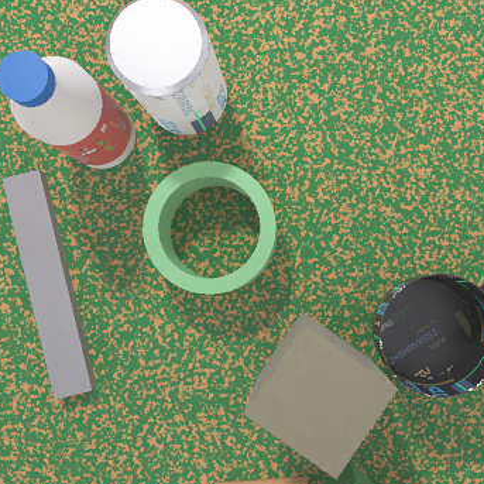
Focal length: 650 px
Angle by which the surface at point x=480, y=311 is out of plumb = 2 deg
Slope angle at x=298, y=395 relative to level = 0 deg
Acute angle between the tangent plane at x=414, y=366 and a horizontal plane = 0 deg
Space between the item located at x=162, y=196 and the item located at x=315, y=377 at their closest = 46 millimeters
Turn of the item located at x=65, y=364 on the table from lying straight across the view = 76 deg
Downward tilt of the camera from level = 84 deg
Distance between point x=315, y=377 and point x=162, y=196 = 191 millimeters
